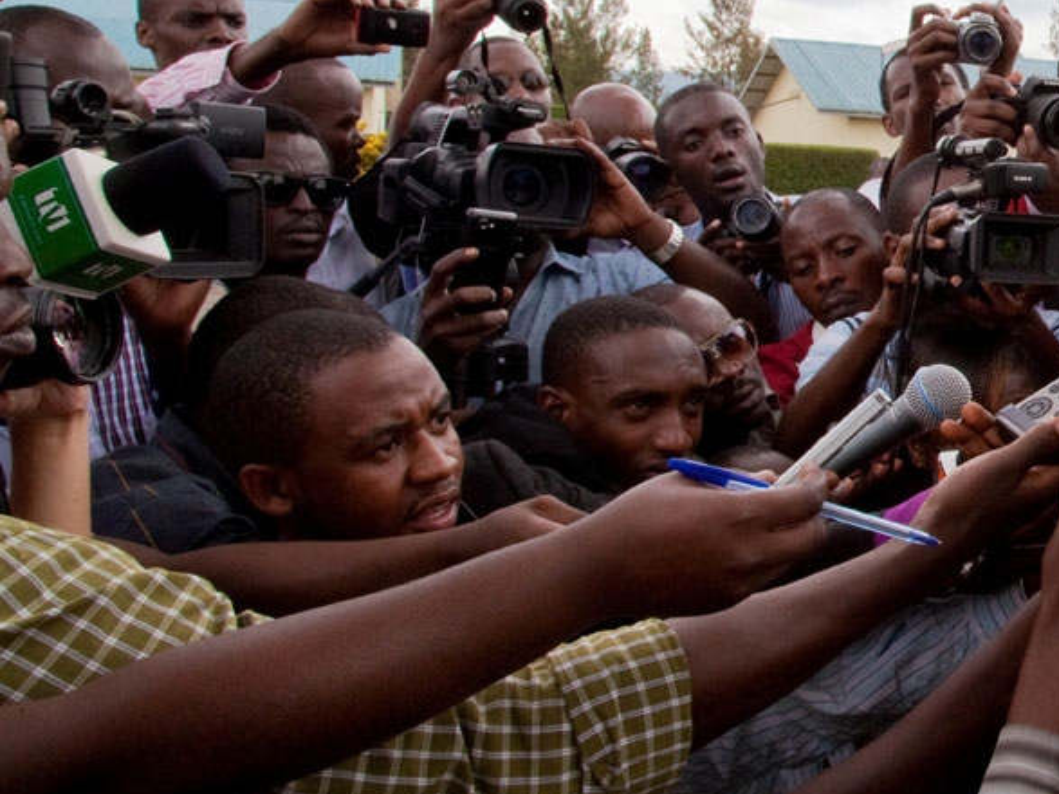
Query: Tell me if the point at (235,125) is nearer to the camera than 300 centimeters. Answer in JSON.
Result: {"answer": true}
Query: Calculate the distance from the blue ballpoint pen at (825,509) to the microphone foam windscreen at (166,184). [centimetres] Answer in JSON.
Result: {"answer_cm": 44}
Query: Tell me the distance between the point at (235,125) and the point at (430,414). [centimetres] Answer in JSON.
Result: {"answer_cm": 33}
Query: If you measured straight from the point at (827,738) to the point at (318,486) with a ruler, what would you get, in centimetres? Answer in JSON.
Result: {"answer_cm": 44}
